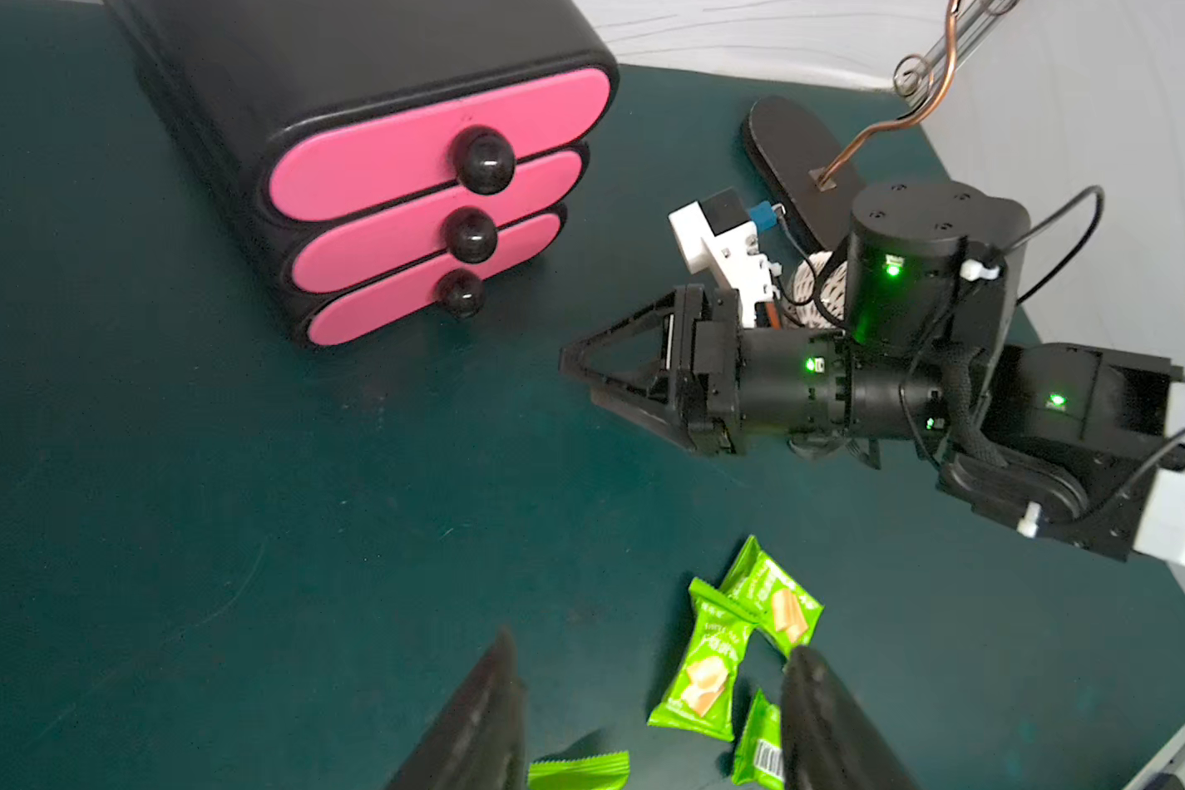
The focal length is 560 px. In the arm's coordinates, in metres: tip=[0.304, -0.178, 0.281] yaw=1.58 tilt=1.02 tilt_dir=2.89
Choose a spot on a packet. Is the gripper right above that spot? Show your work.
Packet: at (694, 707)
Where the gripper would land: (477, 684)
Gap right in the picture ≈ 0.129 m
Gap up in the picture ≈ -0.012 m
Picture right, in the arm's axes = (cos(yaw), sin(yaw)) = (cos(1.58), sin(1.58)) = (-0.009, 1.000)
Picture up, in the arm's axes = (-sin(yaw), cos(yaw)) = (-1.000, -0.009)
Move = gap right * picture right + gap up * picture up = 0.129 * (-0.009, 1.000) + (-0.012) * (-1.000, -0.009) = (0.011, 0.129) m
New position = tip + move = (0.304, -0.178) + (0.011, 0.129) = (0.315, -0.049) m
Length of the move = sqrt(0.011^2 + 0.129^2) = 0.129 m
Lined up (within 0.02 m)? 0.129 >= 0.02, so no
